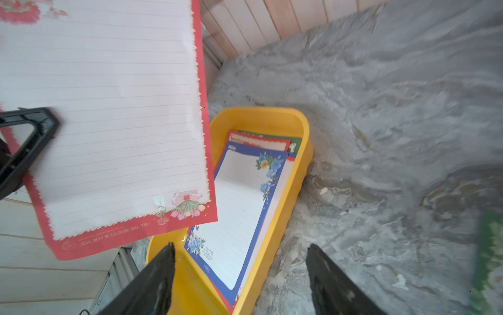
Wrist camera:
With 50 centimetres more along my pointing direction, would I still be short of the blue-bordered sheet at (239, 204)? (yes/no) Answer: No.
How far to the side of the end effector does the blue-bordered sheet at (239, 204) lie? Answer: Left 0.8 centimetres.
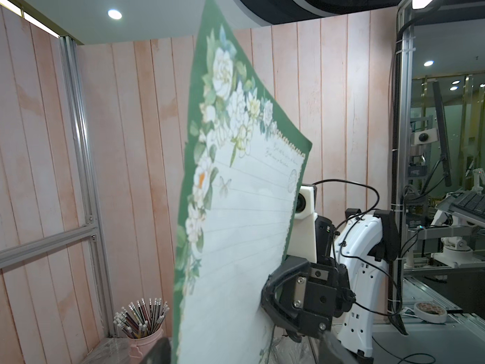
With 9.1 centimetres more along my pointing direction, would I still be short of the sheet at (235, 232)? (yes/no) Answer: No.
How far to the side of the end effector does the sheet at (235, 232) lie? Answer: Left 0.6 centimetres.
